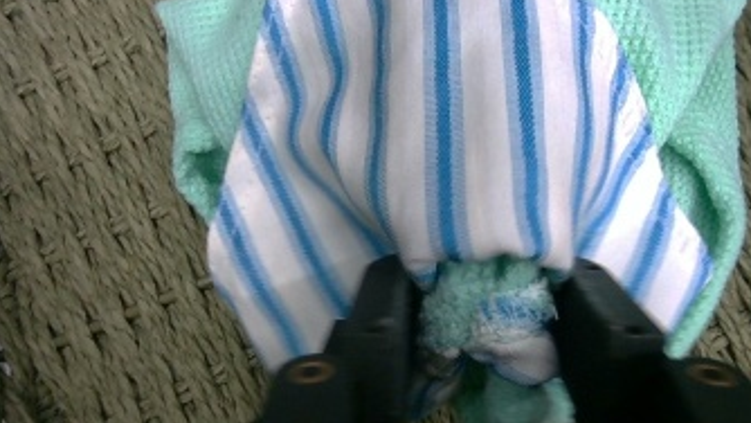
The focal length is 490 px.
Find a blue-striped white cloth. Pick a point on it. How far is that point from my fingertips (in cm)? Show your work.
Where the fingertips would meet: at (480, 295), depth ~ 11.4 cm
Blue-striped white cloth: at (446, 138), depth ~ 8.4 cm
Forward = object depth - fingertip depth = 8.4 - 11.4 = -3.0 cm
Right of the fingertips ~ -0.8 cm
Down from the fingertips ~ -2.9 cm
Straight-line distance = sqrt(forward**2 + right**2 + down**2) = sqrt((-3.0)**2 + (-0.8)**2 + (-2.9)**2) = 4.2 cm
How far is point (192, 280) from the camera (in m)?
0.139
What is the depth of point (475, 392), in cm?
10.5
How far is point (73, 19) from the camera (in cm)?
14.7
